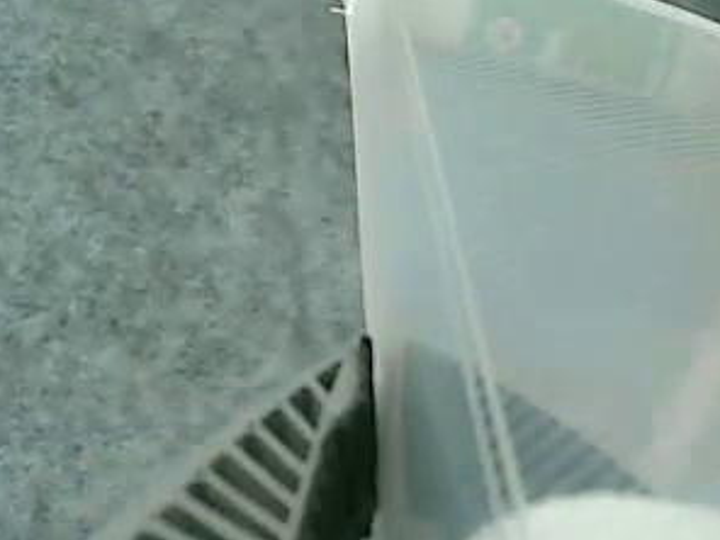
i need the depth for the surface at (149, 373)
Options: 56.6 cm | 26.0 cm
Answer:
26.0 cm
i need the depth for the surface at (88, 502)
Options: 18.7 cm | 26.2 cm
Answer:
26.2 cm
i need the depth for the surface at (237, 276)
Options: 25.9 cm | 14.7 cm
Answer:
25.9 cm
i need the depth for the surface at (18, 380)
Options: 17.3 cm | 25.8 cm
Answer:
25.8 cm
